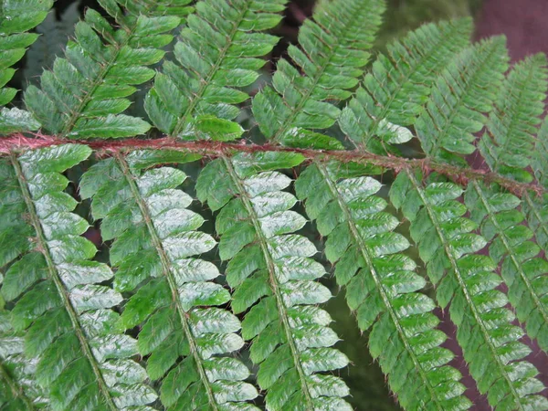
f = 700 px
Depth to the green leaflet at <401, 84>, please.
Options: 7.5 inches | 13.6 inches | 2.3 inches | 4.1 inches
7.5 inches
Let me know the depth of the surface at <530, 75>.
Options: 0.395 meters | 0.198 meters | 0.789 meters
0.198 meters
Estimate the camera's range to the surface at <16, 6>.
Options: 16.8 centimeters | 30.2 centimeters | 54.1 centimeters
16.8 centimeters
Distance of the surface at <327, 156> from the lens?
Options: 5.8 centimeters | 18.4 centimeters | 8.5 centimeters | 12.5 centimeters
18.4 centimeters
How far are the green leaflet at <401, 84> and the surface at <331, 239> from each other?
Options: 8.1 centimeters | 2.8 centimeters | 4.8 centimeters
4.8 centimeters
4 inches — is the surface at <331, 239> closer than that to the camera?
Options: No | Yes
No
